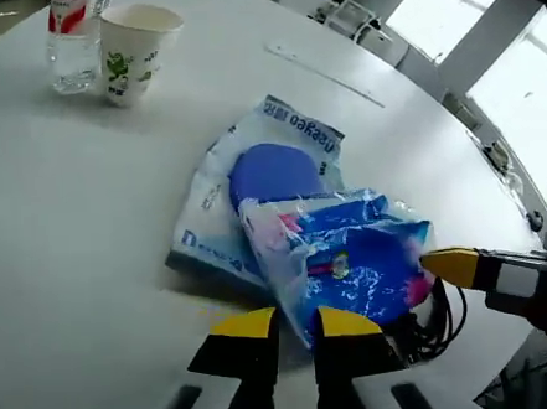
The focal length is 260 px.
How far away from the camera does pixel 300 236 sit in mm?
156

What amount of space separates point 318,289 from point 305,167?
0.409 feet

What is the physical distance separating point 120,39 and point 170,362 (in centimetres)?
21.3

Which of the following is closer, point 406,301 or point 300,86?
point 406,301

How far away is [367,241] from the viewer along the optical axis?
0.542ft

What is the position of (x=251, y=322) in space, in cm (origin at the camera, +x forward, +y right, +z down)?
(9.5, -0.9, 4.6)

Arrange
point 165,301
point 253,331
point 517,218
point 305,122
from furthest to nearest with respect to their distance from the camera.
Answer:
point 517,218
point 305,122
point 165,301
point 253,331

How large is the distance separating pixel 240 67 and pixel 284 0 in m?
2.911

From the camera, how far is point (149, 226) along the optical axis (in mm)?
155

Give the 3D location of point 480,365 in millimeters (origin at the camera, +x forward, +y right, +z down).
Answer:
(203, 251, 208)

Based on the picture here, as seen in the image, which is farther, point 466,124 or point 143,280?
point 466,124

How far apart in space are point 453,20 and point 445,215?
3639 millimetres

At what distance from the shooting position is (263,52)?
1.285ft

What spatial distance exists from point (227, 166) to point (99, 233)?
0.110m

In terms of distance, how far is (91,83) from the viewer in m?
0.188

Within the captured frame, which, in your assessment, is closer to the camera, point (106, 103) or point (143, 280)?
point (143, 280)

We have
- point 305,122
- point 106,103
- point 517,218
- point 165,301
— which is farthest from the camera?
point 517,218

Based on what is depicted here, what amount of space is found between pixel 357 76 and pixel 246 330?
635mm

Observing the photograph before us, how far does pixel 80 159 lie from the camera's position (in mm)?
152

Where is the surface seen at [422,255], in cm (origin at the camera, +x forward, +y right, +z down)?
(17.2, 11.1, 4.0)

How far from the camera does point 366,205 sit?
0.196 metres

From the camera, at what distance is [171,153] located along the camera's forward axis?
0.196 metres

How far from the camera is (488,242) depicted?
40.9 cm
